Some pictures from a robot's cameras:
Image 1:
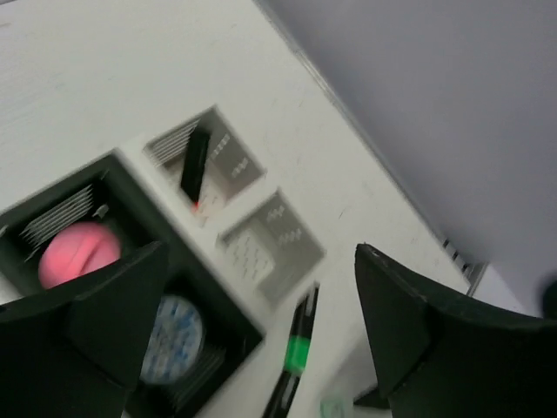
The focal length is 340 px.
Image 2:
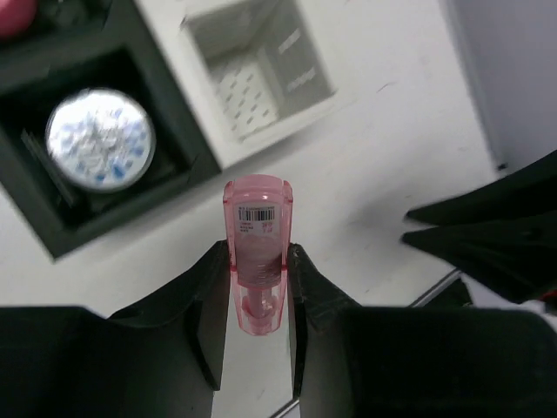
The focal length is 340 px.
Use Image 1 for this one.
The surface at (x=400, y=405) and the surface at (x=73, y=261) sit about 0.194 m from each other.
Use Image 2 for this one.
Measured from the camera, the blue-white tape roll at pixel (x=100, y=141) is 0.214 m away.
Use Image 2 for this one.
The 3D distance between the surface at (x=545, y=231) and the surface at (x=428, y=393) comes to 0.185 m.
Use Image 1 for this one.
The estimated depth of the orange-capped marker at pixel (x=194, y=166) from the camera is 0.341 m.
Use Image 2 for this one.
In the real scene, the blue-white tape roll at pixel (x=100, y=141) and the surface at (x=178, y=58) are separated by 0.072 m, point to point.
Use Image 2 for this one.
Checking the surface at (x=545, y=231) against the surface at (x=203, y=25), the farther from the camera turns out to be the surface at (x=203, y=25).
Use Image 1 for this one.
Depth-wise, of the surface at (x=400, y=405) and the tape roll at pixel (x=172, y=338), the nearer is the surface at (x=400, y=405).
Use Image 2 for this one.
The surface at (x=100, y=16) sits 0.180 m from the camera.
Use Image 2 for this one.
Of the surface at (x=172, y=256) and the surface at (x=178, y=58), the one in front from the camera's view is the surface at (x=178, y=58).
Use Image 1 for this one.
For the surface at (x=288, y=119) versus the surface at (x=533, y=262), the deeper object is the surface at (x=533, y=262).
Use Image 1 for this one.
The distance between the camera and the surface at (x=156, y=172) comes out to 0.265 m.
